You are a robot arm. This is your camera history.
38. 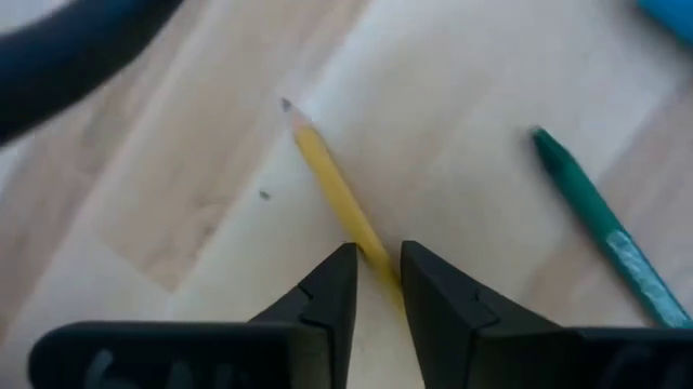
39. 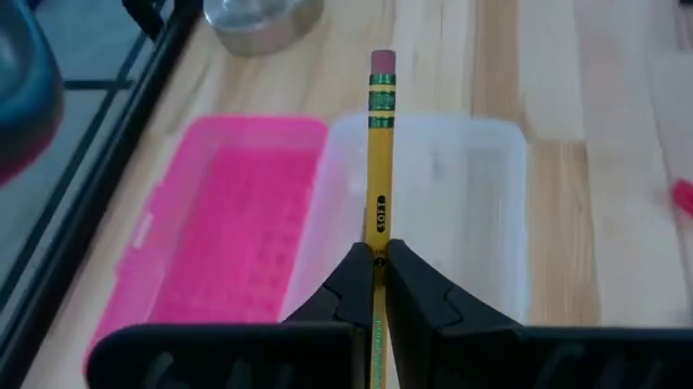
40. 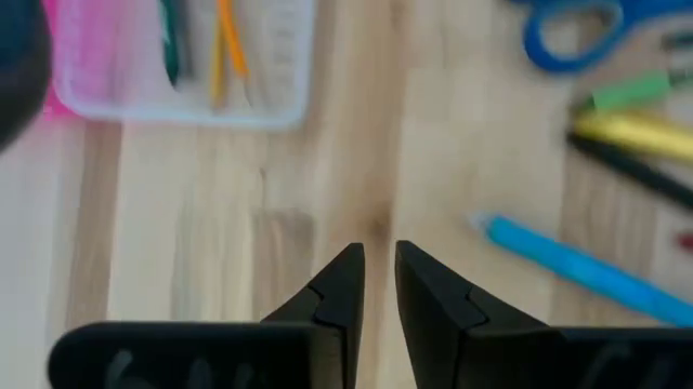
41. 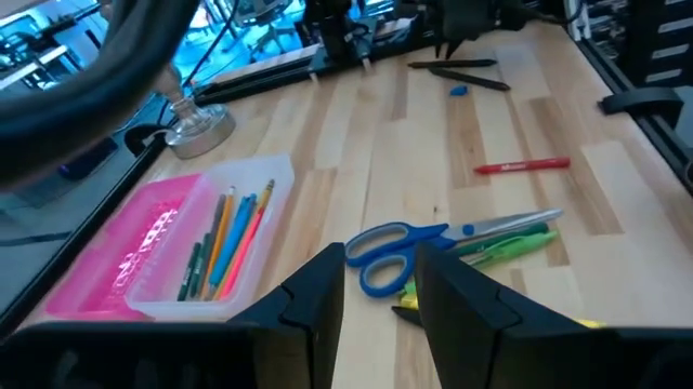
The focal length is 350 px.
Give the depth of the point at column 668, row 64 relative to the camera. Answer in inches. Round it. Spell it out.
twenty-one inches
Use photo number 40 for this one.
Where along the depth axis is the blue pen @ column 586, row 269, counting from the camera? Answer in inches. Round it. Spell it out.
seven inches
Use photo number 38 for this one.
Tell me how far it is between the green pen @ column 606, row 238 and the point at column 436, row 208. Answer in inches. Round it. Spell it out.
two inches
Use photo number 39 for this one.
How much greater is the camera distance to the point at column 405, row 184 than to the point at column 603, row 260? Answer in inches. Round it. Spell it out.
two inches
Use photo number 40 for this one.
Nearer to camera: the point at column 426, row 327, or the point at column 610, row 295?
the point at column 426, row 327
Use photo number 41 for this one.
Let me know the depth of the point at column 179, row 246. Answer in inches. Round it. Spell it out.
sixteen inches
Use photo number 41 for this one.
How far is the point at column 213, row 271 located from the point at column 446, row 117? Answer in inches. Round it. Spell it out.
thirteen inches
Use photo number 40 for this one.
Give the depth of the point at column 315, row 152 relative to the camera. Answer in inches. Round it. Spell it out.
eight inches
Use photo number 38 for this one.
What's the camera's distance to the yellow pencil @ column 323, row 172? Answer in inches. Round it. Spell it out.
four inches
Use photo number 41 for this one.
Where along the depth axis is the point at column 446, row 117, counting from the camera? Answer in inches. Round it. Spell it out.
eighteen inches
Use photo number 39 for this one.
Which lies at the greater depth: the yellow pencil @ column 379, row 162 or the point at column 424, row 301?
the yellow pencil @ column 379, row 162
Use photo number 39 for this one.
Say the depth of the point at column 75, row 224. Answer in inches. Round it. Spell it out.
twelve inches
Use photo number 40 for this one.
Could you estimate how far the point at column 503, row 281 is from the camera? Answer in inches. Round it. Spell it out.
seven inches
